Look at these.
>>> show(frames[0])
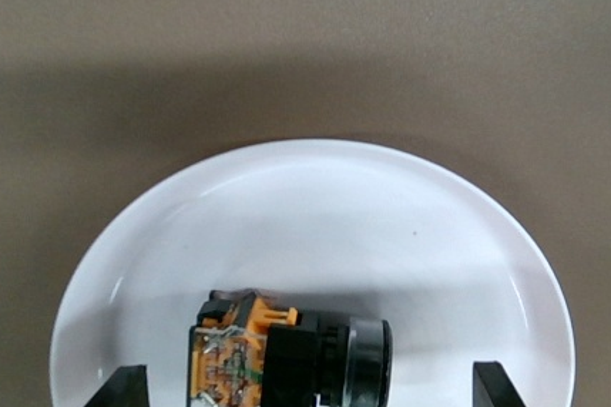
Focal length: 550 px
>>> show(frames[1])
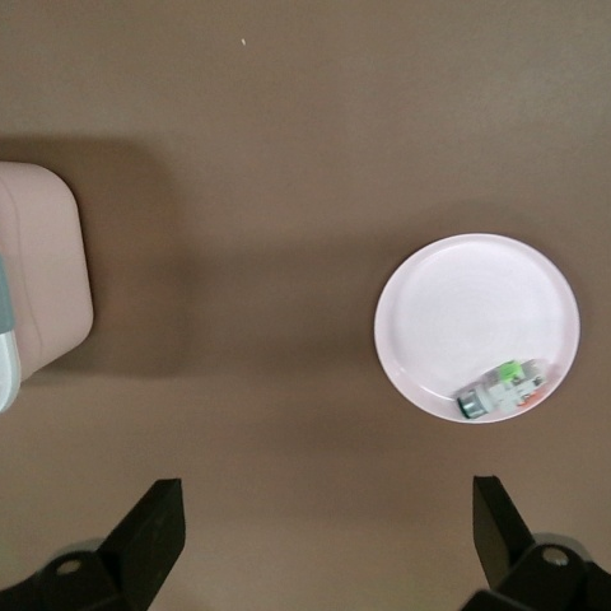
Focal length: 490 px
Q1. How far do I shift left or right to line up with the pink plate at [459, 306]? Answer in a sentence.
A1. It's 4.3 inches to the right.

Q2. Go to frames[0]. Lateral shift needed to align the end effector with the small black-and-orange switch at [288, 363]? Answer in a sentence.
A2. It's 0.3 inches to the left.

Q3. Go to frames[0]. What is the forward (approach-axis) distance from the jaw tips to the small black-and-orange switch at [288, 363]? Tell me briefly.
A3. Roughly 0.6 inches ahead of the tips.

